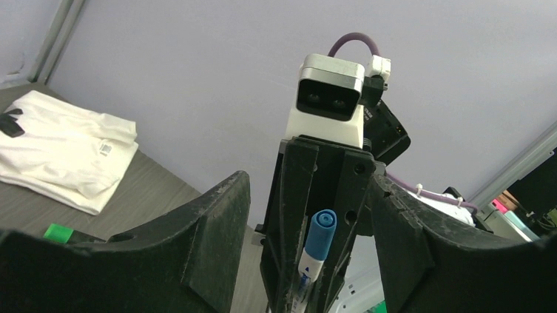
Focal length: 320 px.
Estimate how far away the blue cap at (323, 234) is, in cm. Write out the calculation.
Actual size ≈ 1.3 cm
Opposite edges: (309, 230), (332, 237)
Size in the image = √((332 - 309)² + (237 - 230)²) = 24 px
Distance = focal length × actual size / size in the image = 320 × 1.3 / 24 = 17.3 cm
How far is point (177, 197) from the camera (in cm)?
74.2
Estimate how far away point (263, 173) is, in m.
0.811
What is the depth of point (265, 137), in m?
0.778
